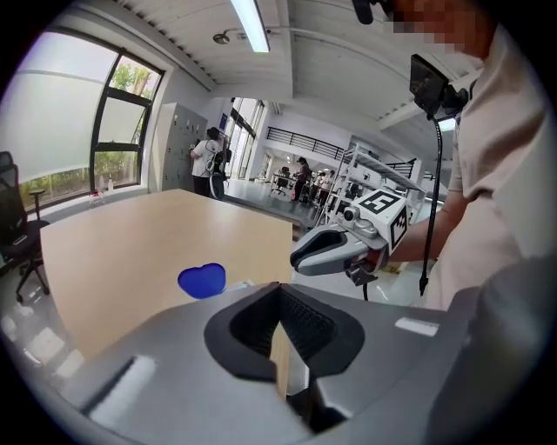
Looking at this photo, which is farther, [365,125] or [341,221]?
[365,125]

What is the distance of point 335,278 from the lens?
174.9cm

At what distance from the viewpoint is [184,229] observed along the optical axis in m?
0.492

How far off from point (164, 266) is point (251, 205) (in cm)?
288.5

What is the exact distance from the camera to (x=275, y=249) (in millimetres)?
567

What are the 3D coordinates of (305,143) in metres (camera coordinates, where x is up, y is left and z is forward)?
(2.912, -1.061, 4.494)

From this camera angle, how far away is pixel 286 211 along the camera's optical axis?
10.710 feet

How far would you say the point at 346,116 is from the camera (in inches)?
84.93

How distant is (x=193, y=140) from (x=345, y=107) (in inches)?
124.78

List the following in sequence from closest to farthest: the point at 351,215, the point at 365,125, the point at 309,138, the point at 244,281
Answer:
the point at 351,215
the point at 244,281
the point at 365,125
the point at 309,138

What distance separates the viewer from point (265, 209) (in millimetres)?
3084

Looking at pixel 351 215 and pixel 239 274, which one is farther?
pixel 239 274

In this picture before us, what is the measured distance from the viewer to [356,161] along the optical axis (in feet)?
7.862

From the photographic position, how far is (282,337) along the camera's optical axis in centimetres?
23.5

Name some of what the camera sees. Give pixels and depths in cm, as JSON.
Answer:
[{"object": "lid", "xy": [203, 279], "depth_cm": 25.0}]

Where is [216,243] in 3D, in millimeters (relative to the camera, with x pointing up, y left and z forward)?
(-90, 240, 482)

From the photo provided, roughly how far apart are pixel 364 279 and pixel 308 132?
541.7 cm

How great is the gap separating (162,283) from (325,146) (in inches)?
215.57
